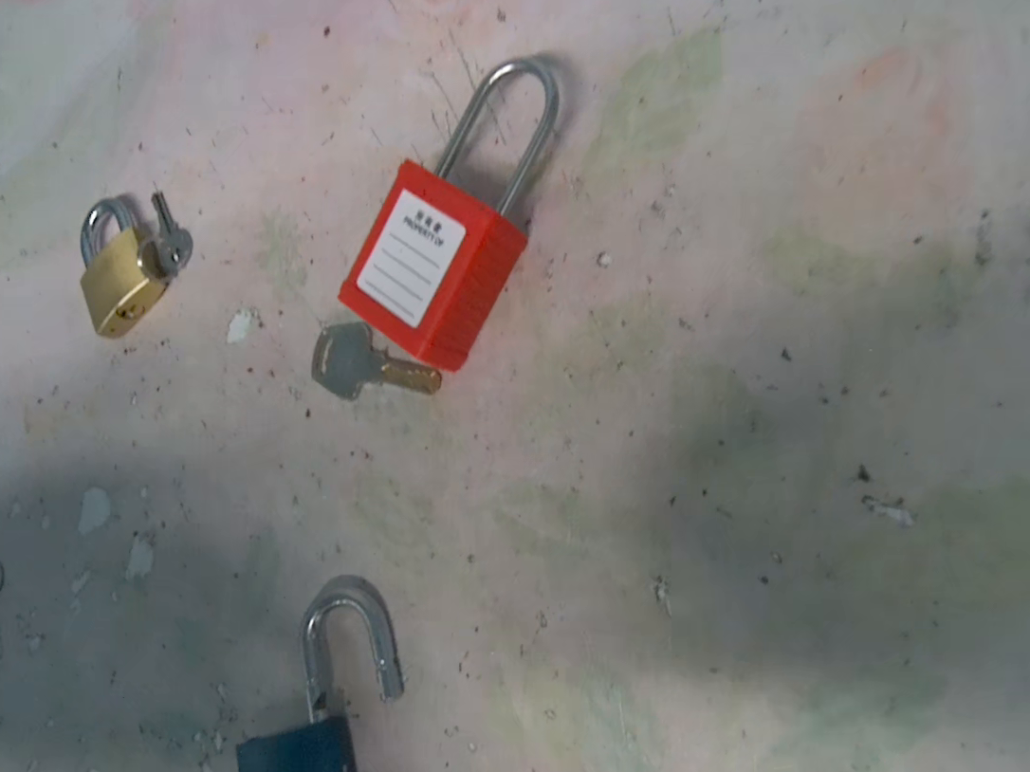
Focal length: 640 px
Would the red padlock at (425, 283) have to move rightward in the image to sit directly above or below the brass padlock at (128, 271)?
=> no
Is the key at (349, 366) more or less of a hazard to an arm working on the left side of the view than to one on the right?
=> more
In this frame rotated by 180 degrees, is the brass padlock at (128, 271) to the left or right of the red padlock at (425, 283)?
=> right
